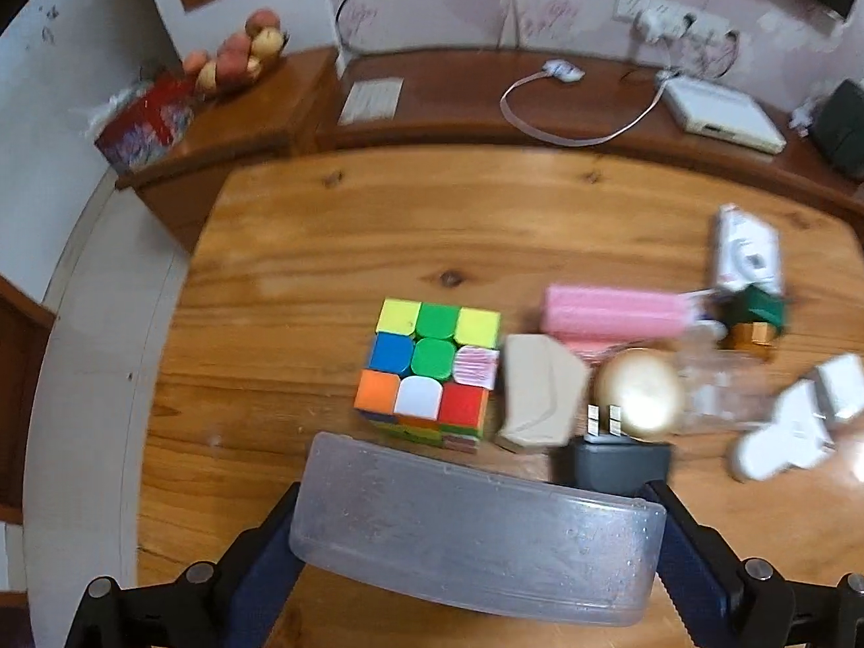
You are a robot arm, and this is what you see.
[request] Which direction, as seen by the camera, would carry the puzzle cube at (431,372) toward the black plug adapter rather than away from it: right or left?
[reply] Right.
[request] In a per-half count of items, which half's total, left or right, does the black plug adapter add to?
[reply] Right.
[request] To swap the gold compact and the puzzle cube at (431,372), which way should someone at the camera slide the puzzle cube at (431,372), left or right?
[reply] Right.
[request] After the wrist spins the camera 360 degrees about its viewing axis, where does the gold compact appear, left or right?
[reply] Right.
